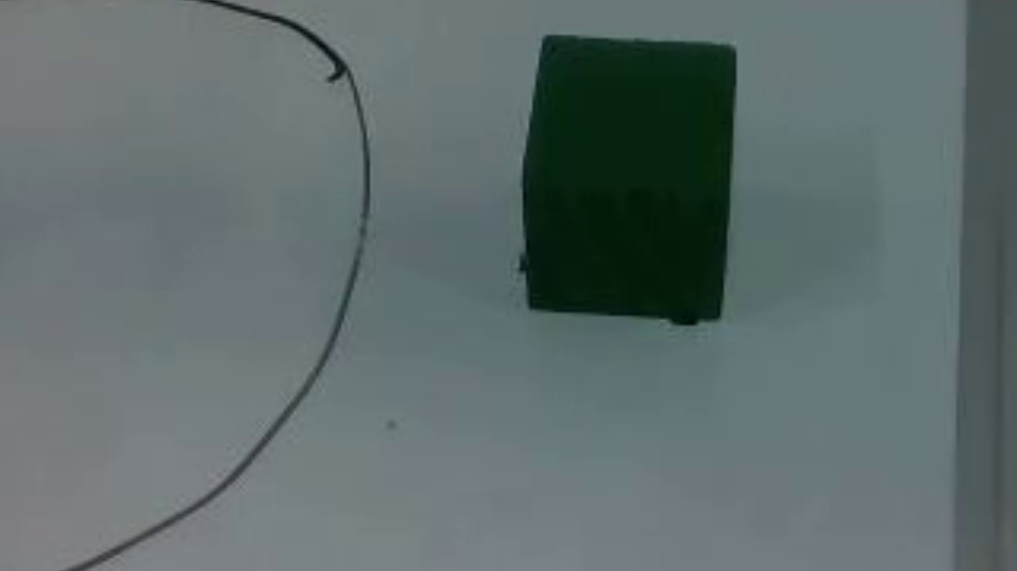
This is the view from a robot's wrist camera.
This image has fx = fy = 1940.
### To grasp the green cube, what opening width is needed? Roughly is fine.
2 in

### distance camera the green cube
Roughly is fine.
18 in

